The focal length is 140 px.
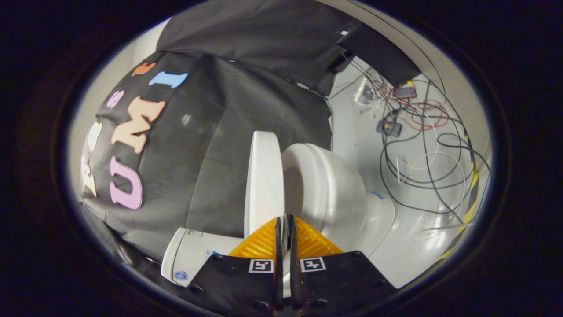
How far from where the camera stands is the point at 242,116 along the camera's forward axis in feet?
2.578

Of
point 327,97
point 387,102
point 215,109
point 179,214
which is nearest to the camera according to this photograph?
point 387,102

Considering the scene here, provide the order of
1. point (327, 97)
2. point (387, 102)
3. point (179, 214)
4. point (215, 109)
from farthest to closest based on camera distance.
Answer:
point (327, 97) → point (215, 109) → point (179, 214) → point (387, 102)

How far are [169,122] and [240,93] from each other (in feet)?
1.609

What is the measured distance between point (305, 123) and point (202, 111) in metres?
0.652

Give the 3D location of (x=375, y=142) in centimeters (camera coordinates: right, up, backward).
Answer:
(34.9, 9.4, -46.4)

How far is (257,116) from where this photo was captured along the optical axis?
819 mm

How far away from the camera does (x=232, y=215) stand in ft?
2.244

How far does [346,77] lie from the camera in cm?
76.5

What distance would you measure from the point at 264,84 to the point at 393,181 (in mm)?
935

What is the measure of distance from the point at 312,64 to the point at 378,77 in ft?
1.972

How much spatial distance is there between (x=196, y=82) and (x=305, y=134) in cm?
85.1

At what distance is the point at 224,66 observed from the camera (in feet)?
2.422

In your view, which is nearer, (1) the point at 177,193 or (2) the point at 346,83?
(1) the point at 177,193

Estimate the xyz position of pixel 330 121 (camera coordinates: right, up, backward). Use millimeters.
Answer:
(327, 353, -953)

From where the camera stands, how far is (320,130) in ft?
3.052

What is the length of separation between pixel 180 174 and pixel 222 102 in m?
0.534

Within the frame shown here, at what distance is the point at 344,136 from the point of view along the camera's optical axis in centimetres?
69.5

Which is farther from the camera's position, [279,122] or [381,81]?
[279,122]

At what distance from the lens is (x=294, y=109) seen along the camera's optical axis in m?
0.876

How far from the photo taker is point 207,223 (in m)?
0.620

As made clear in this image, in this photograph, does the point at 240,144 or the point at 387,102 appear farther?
the point at 240,144

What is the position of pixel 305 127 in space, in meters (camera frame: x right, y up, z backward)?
(0.139, 0.269, -0.893)
